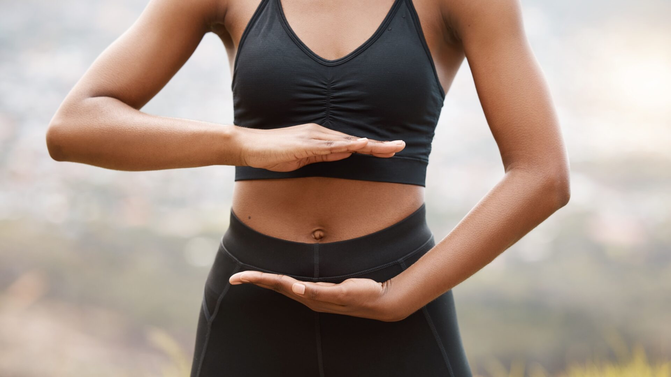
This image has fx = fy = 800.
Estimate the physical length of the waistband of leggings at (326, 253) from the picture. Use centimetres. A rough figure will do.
29 centimetres
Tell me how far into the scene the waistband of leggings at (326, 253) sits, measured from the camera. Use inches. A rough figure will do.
42 inches
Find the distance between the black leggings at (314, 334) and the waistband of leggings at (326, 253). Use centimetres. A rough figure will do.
11 centimetres
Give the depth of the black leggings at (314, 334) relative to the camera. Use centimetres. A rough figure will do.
108 centimetres
